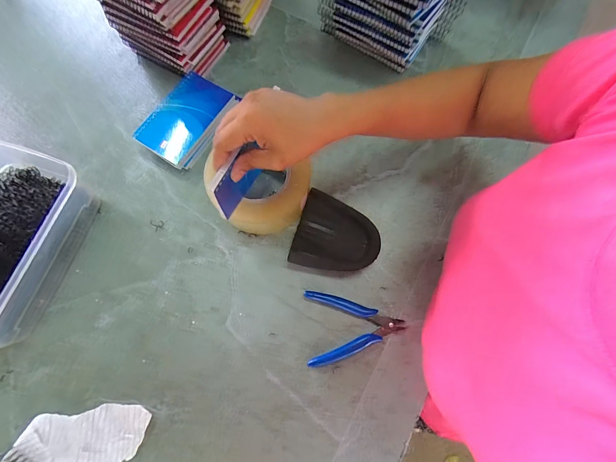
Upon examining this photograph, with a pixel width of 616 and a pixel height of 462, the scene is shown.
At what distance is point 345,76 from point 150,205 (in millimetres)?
355

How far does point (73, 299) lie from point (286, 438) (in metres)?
0.312

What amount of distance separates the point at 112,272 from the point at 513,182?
0.458 meters

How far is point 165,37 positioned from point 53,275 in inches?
13.53

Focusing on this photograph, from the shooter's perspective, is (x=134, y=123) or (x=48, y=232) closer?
(x=48, y=232)

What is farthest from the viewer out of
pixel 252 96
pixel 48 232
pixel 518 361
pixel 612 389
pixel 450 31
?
pixel 450 31

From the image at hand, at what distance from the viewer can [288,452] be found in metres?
0.328

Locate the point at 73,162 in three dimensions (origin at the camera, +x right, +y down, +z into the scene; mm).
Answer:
(-342, -100, 431)

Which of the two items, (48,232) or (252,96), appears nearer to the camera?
(252,96)

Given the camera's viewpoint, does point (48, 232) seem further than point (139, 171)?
No

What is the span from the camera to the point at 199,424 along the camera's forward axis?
0.336 m

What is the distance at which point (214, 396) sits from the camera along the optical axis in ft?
1.129

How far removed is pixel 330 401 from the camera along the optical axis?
0.341m

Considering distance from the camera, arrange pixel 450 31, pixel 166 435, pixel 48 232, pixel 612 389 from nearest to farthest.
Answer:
pixel 612 389 < pixel 166 435 < pixel 48 232 < pixel 450 31

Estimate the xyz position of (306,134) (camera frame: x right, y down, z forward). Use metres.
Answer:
(-0.001, -0.084, 0.257)

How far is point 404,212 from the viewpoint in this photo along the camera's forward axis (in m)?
0.404

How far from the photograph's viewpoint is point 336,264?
1.179 ft

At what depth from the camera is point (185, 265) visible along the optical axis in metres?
0.384

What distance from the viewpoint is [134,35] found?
17.14 inches

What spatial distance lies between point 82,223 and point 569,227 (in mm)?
514

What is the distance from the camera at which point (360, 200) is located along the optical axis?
0.408 metres

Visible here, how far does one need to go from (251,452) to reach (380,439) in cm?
14.4

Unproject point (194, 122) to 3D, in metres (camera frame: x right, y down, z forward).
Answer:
(-0.158, -0.151, 0.412)
